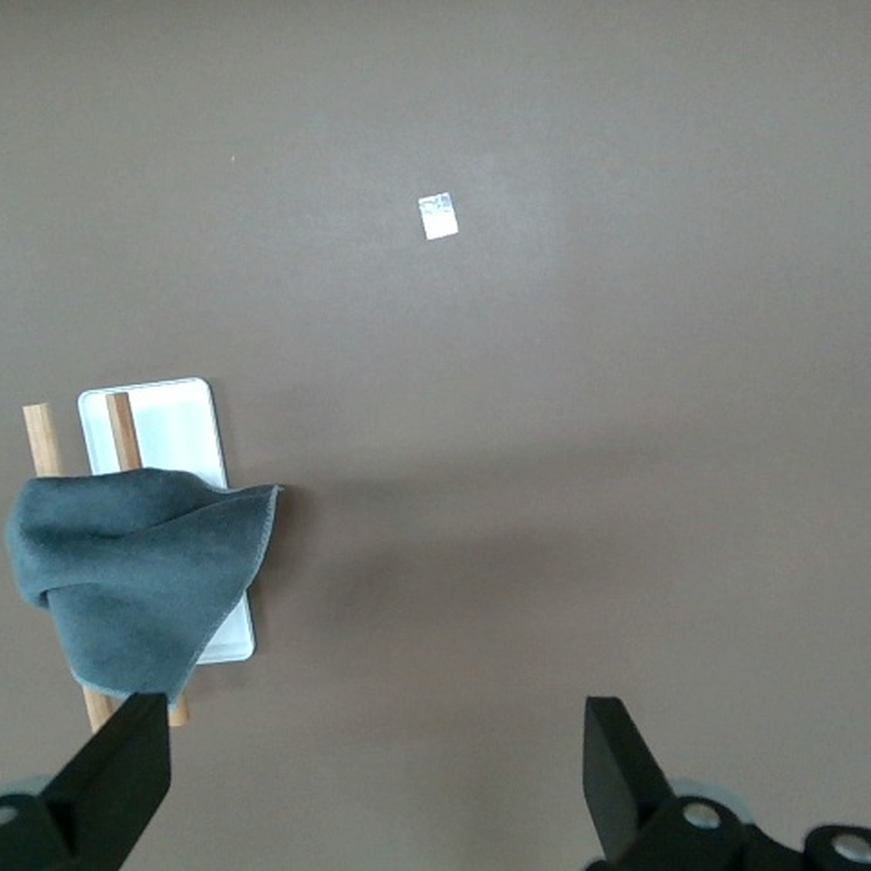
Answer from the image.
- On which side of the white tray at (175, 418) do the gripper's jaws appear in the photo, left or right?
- Right
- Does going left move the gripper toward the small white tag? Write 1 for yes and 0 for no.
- 0
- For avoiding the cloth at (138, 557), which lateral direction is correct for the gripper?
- Right
